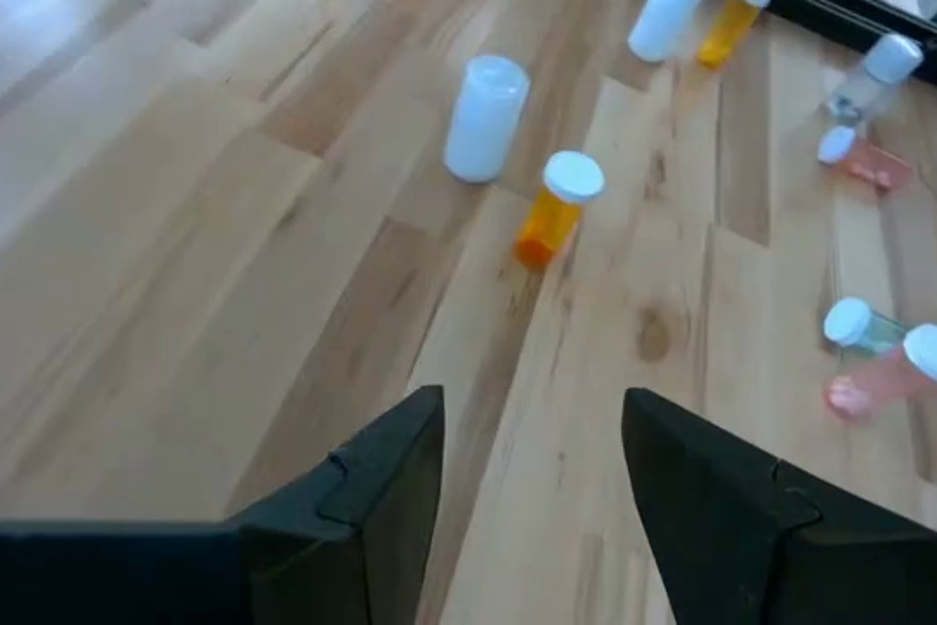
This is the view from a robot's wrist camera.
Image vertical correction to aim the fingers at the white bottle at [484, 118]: up
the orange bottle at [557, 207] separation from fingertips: 7 in
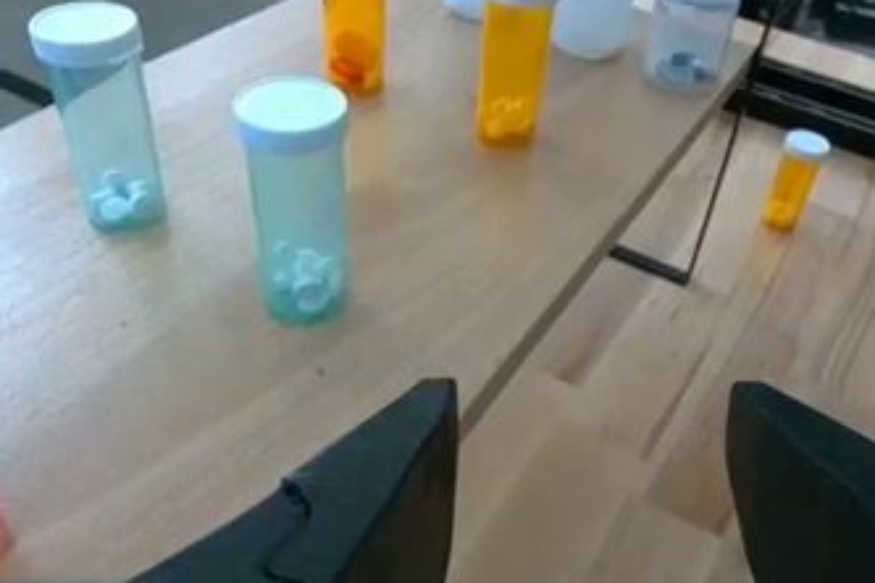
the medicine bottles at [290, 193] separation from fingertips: 5 in
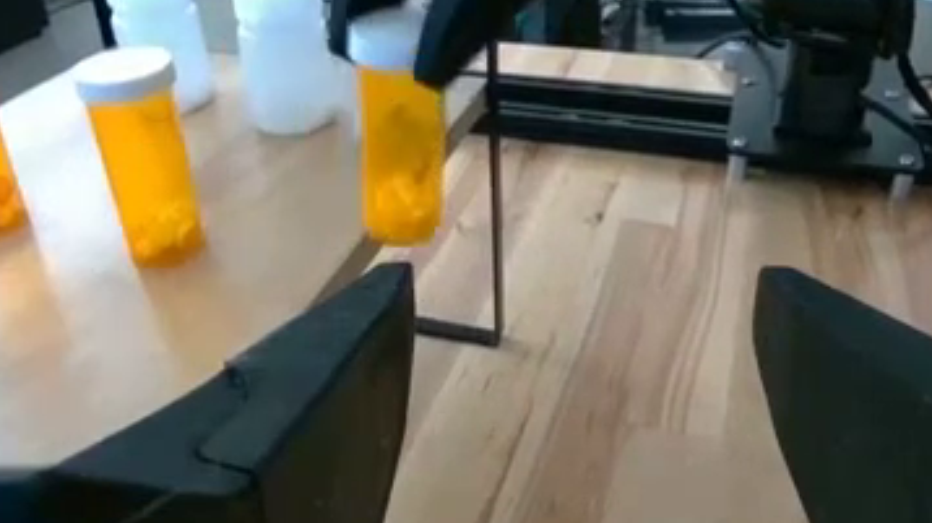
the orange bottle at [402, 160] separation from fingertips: 5 in
